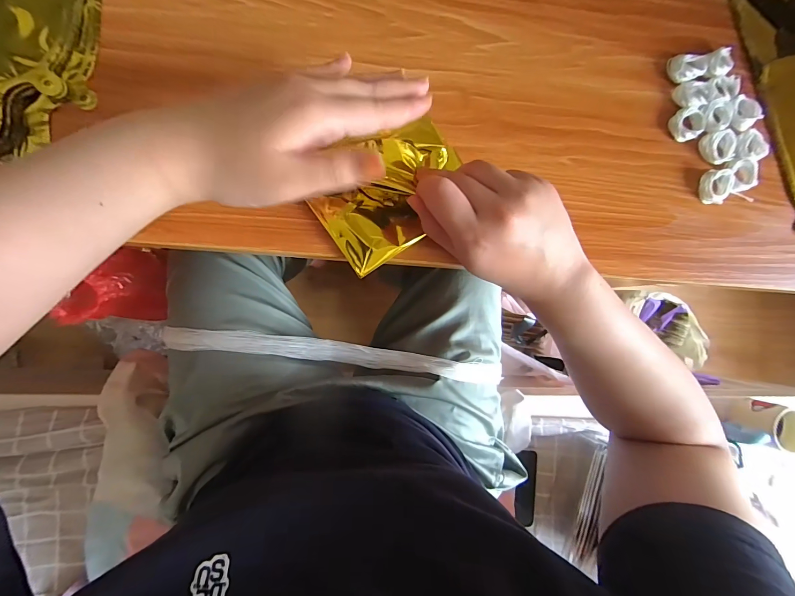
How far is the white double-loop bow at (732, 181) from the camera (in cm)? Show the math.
Edge pixels: (697, 193), (759, 169)
Physical size ~ 6.1 cm
Apparent size = sqrt((759 - 697)**2 + (193 - 169)**2) = 66 px
Focal length ~ 340 px
Depth = focal length * physical size / apparent size = 340 * 6.1 / 66 = 31.4 cm
